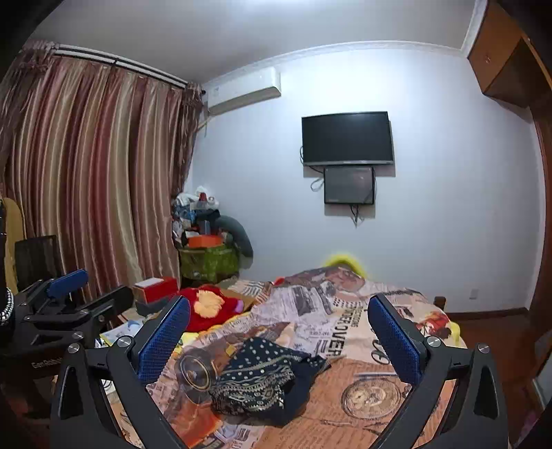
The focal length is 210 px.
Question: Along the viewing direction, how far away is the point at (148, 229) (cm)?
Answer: It's roughly 168.4 centimeters from the lens.

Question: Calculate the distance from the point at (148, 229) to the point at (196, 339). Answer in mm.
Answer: Roughly 1546 millimeters.

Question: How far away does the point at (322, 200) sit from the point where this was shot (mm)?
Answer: Depth: 1729 millimeters.

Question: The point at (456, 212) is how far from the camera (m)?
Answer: Somewhere near 1.243 meters.

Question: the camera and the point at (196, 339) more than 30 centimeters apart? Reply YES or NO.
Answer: YES

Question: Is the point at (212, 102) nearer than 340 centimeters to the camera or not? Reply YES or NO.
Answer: YES

